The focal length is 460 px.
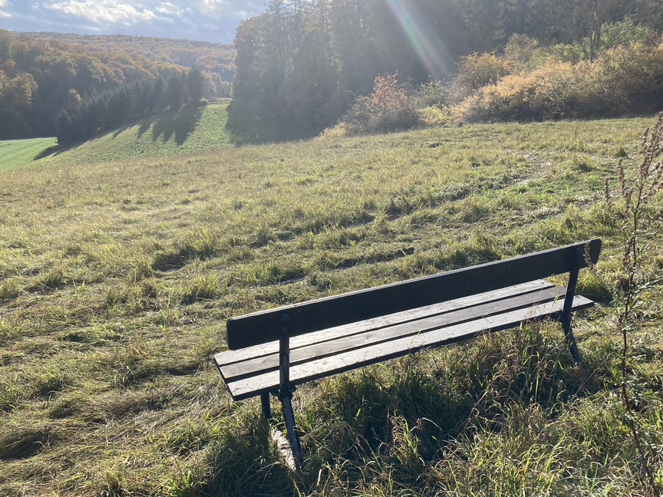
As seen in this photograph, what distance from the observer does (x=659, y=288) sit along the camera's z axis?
3931 millimetres

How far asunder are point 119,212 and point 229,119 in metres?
47.3

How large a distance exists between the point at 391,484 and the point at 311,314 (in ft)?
3.11

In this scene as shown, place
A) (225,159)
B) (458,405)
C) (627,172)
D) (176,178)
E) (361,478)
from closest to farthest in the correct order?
(361,478), (458,405), (627,172), (176,178), (225,159)

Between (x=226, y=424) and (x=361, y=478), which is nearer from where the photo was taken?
(x=361, y=478)

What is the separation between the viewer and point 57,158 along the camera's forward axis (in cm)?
4308

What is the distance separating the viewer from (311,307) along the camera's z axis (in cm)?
252

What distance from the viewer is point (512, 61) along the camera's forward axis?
27.8 m

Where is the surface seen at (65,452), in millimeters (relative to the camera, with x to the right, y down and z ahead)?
(-1658, 1275, 3003)

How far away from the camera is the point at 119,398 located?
137 inches

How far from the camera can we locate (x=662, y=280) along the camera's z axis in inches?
168

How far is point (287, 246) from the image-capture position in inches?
268

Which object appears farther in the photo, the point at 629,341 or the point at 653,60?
the point at 653,60

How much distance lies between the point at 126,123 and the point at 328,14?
2981 centimetres

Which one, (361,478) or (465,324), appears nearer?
(361,478)

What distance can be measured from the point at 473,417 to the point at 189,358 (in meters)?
2.39

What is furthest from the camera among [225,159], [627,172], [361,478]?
[225,159]

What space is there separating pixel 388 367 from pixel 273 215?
5.06 m

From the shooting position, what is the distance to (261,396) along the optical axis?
3.02 meters

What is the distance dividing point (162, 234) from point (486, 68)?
970 inches

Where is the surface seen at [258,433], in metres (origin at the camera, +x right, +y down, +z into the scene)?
(-0.44, 1.13, 2.87)

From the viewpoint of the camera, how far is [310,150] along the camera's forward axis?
680 inches

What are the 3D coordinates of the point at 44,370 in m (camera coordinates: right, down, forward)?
(-2.34, 0.99, 3.90)
